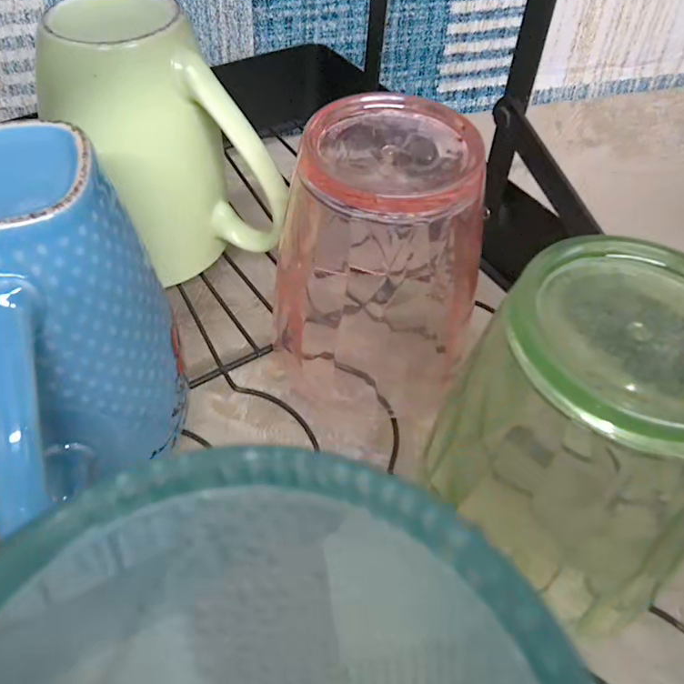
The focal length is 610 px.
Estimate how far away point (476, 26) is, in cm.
43.8
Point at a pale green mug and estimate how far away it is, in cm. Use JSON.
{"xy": [125, 79], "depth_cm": 22.3}
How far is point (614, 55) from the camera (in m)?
0.476
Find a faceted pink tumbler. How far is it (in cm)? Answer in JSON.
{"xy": [380, 242], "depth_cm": 18.7}
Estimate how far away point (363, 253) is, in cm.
19.1
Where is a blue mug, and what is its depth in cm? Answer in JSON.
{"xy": [47, 315], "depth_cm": 15.8}
